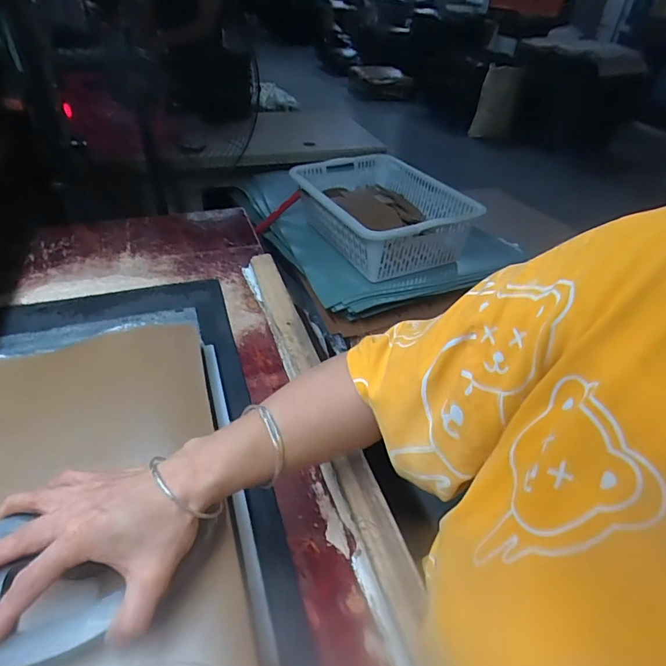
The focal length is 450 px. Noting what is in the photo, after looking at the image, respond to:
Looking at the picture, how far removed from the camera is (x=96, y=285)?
67.9cm

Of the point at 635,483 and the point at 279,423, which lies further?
the point at 279,423

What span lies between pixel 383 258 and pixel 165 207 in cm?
85.9

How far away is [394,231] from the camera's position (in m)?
1.02

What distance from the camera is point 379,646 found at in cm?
33.4

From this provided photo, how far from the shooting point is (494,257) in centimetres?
130.3

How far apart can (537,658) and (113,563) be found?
0.23m

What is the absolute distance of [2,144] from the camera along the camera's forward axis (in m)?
0.82

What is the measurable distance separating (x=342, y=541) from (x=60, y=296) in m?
0.53

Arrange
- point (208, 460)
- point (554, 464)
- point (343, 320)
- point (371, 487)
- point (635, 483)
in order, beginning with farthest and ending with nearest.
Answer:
point (343, 320) → point (371, 487) → point (208, 460) → point (554, 464) → point (635, 483)

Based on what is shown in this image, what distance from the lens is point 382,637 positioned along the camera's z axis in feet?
1.11

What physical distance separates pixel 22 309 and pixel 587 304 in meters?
0.68

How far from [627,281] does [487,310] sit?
0.257 feet

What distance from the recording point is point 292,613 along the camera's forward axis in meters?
0.33

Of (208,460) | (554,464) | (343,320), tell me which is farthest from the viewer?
(343,320)

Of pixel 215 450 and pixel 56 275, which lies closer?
pixel 215 450

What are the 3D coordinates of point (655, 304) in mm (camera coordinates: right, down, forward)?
(131, -11, 183)

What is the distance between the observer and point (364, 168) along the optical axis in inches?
59.91

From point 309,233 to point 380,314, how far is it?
40.3 cm

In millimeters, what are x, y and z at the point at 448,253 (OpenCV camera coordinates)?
(311, -213, 1211)

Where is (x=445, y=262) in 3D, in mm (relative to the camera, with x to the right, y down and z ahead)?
(305, -191, 1222)

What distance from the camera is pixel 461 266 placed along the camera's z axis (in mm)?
1253

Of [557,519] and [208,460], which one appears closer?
[557,519]
